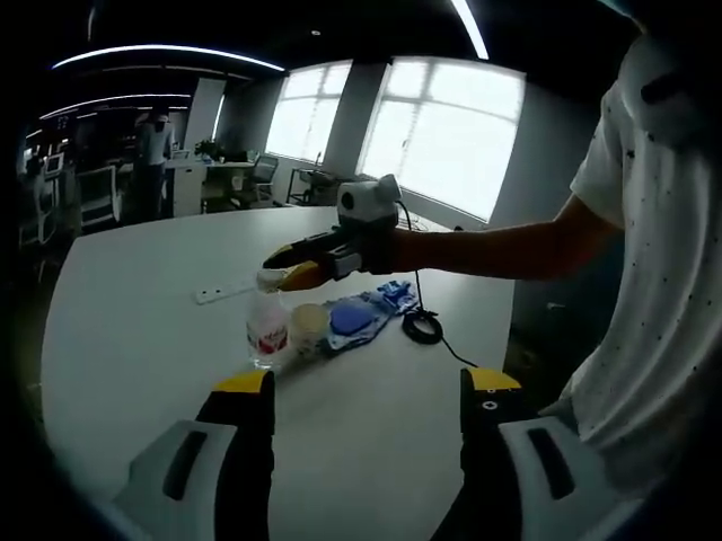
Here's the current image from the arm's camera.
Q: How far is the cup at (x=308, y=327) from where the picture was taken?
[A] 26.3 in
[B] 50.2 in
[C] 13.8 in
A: [C] 13.8 in
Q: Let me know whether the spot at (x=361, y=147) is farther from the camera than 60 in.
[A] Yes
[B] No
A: [A] Yes
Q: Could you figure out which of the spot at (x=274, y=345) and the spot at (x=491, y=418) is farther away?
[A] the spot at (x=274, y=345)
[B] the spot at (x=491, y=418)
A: [A] the spot at (x=274, y=345)
